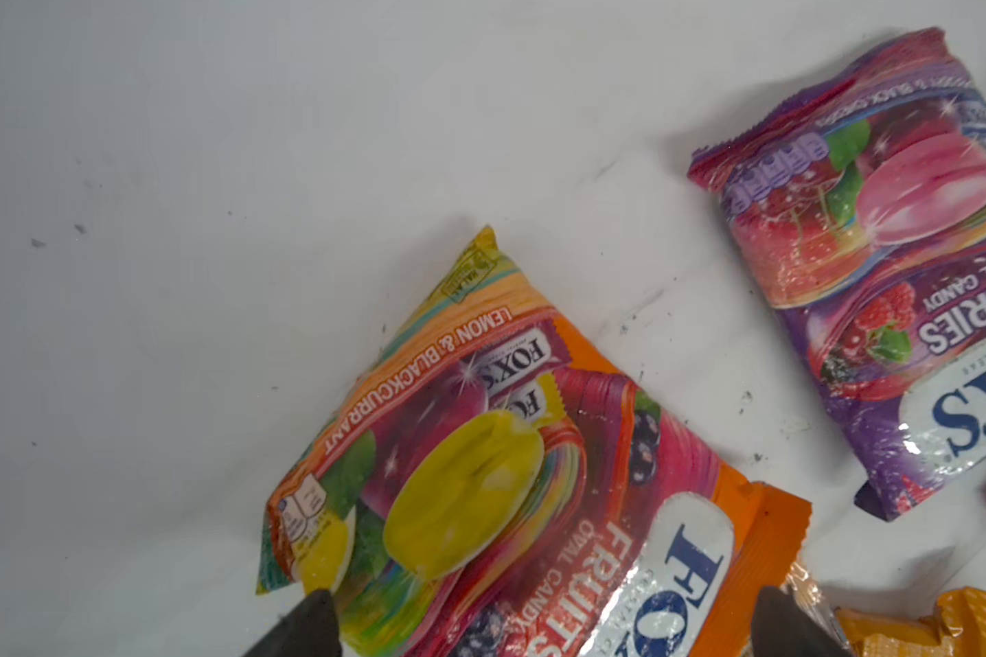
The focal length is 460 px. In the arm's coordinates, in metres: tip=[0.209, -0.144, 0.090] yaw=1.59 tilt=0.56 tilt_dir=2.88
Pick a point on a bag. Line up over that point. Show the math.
Bag: at (542, 551)
Where the gripper would land: (525, 549)
Error right in the image ≈ 0.005 m
Error up in the image ≈ -0.001 m
Image right, in the arm's axes = (cos(yaw), sin(yaw)) = (cos(1.59), sin(1.59)) = (-0.019, 1.000)
Image up, in the arm's axes = (-sin(yaw), cos(yaw)) = (-1.000, -0.019)
Move = error right × image right + error up × image up = 0.005 × (-0.019, 1.000) + (-0.001) × (-1.000, -0.019) = (0.001, 0.005) m
New position = tip + move = (0.209, -0.144) + (0.001, 0.005) = (0.210, -0.139) m
Length of the move = √(0.001² + 0.005²) = 0.005 m
Lined up to begin with (within 0.02 m)? 0.005 < 0.02, so yes
